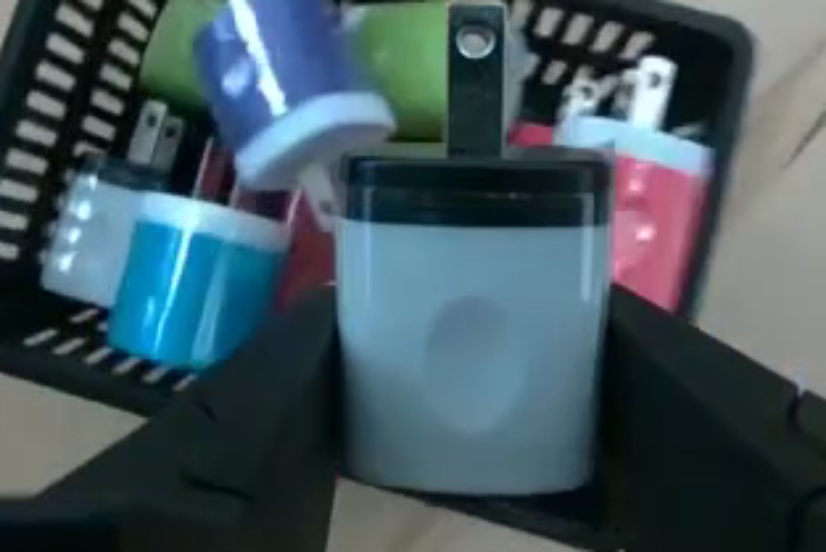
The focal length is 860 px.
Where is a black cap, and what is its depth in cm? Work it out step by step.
Pixel: (544, 186)
Opposite edges: (347, 187), (610, 187)
Apparent size = 610 - 347 = 263 px
Actual size ≈ 2.7 cm
Distance = focal length * actual size / apparent size = 860 * 2.7 / 263 = 8.8 cm
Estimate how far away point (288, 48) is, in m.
0.175
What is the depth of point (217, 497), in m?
0.057
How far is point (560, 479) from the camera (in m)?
0.087
